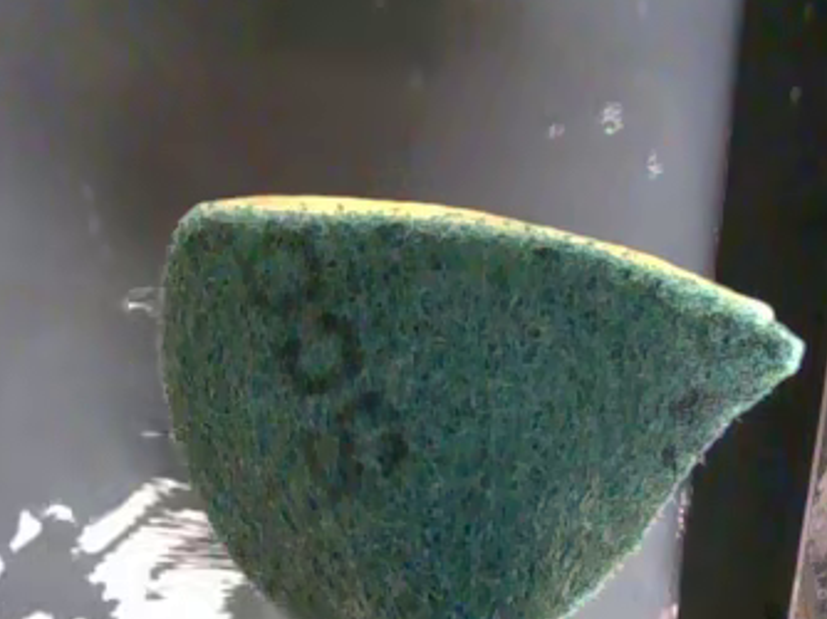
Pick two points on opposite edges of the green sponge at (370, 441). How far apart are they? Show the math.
Physical span ≈ 5.8 cm
Opposite edges: (165, 313), (598, 583)
Apparent span = √((598 − 165)² + (583 − 313)²) = 510 px
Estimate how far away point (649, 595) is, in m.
0.189
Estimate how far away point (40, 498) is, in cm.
15.9
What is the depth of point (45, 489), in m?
0.159
